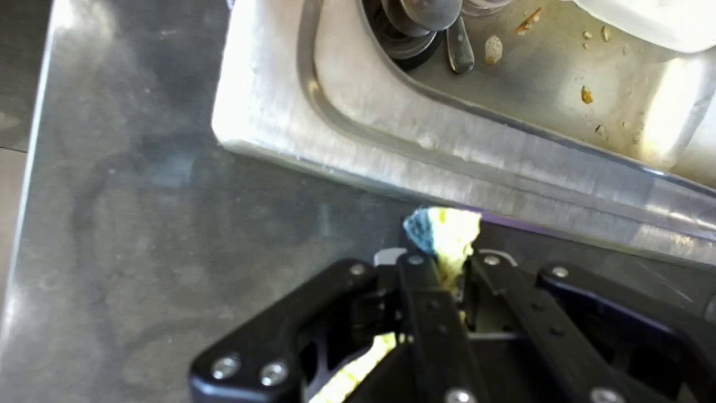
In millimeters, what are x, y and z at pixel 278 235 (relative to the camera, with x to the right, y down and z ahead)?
(-31, 13, 161)

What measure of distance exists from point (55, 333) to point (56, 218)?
0.139ft

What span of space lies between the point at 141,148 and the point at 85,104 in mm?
20

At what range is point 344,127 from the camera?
0.15m

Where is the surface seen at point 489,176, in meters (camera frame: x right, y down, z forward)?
(0.058, -0.011, 0.181)

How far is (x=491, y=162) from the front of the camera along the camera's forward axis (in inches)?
7.12

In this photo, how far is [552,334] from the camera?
0.288 feet

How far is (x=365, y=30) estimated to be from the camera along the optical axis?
150mm

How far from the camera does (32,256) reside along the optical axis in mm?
136

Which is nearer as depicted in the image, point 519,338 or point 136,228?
point 519,338

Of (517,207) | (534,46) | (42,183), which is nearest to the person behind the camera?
(42,183)

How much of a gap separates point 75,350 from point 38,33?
3.017ft

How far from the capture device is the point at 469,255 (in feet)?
0.45

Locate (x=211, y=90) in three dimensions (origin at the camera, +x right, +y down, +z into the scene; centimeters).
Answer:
(-5.0, -3.8, 14.0)

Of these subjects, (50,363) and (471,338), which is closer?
(471,338)

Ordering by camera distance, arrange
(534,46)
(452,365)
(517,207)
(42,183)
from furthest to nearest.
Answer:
(534,46)
(517,207)
(42,183)
(452,365)

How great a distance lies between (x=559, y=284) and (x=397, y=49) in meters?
0.21

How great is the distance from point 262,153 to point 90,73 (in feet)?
0.19

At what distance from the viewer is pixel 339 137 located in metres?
0.15

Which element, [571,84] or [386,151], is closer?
[386,151]

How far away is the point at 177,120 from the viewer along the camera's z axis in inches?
5.49

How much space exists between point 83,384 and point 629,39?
17.64 inches

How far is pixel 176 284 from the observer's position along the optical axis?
0.500 ft
